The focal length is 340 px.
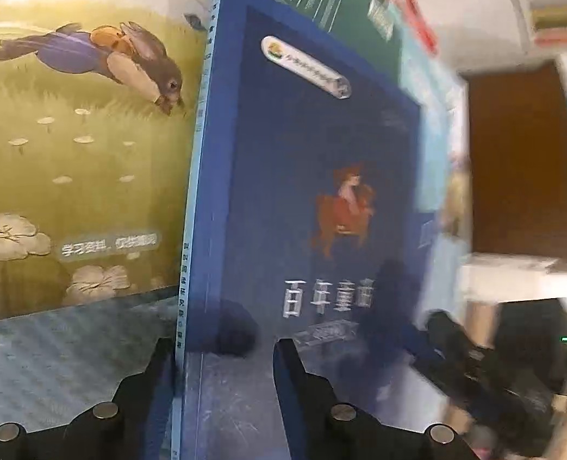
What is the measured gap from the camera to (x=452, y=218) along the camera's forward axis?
0.343 meters

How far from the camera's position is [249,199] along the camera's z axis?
120mm

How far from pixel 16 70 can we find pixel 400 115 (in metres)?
0.229

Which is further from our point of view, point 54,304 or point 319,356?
point 319,356

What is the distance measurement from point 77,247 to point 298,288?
0.298 feet

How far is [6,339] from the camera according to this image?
0.068 m

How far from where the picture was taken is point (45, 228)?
7.9 centimetres

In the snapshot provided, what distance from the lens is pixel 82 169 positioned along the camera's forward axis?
0.286 ft

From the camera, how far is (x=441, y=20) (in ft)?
1.404

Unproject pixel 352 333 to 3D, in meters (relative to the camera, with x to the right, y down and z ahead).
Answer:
(0.041, 0.059, 0.185)

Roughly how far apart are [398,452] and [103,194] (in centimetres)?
11.2

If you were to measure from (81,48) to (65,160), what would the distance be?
4.0 cm

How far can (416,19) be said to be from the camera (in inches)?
14.62

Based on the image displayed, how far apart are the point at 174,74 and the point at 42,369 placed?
11.2 cm

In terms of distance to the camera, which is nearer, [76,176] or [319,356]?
[76,176]

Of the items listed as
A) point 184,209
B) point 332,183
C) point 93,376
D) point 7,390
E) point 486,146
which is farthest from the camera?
point 486,146

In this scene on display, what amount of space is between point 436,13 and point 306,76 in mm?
457

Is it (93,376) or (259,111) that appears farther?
(259,111)

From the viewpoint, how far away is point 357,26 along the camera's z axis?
206 millimetres

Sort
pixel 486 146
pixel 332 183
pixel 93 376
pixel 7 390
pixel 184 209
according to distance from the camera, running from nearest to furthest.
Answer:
pixel 7 390 → pixel 93 376 → pixel 184 209 → pixel 332 183 → pixel 486 146

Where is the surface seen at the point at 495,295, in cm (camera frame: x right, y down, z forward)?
(117.2, 31.2, 153.4)

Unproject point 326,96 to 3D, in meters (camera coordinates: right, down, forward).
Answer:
(0.023, -0.065, 0.155)

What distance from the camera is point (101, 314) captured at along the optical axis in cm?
9.3
